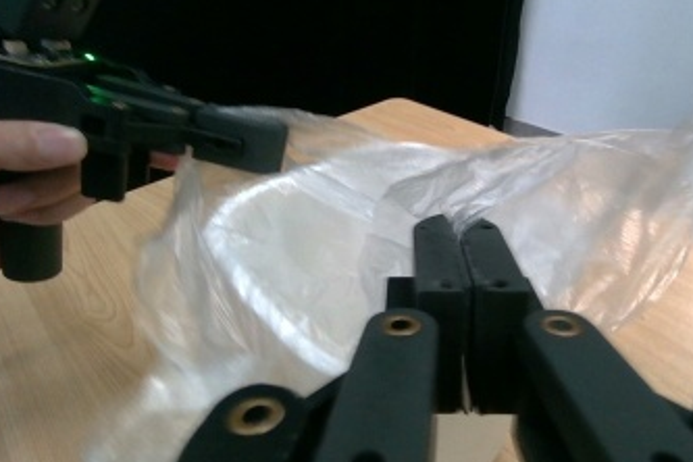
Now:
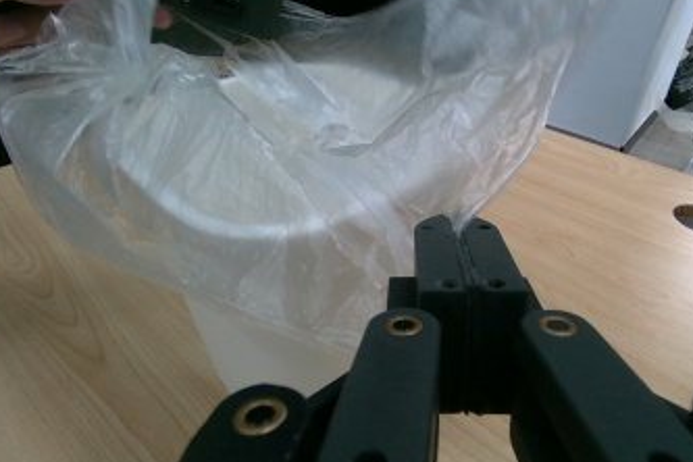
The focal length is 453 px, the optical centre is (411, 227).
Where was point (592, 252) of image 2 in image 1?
[661, 315]
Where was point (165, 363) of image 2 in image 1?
hidden
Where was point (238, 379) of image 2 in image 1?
hidden
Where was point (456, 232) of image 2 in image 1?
on the gripper
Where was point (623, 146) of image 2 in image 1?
hidden
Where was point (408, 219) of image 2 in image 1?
hidden
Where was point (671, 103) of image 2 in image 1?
out of view
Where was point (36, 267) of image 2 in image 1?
[117, 314]
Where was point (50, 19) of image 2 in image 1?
hidden
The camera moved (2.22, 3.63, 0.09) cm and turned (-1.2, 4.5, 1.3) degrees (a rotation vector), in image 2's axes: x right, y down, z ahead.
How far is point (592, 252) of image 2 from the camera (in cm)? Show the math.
Same point in image 1: (661, 315)
Lens distortion: small
Corrected for the turn = (661, 315) rotated by (1.2, -4.5, -1.3) degrees = (617, 297)
Disparity in y = 297 − 252 = 45 px
Pixels from centre = 297 − 227 = 70 px
Depth = (focal length × move down − pixels from centre × move ahead) ÷ disparity = (453 × 3.63 − 70 × 0.09) ÷ 45 = (1644.39 − 6.3) ÷ 45 = 1638.09 ÷ 45 = 36.4 cm
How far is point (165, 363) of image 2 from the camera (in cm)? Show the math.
Same point in image 1: hidden, so can't triangulate
Depth by eye ≈ 26.8 cm
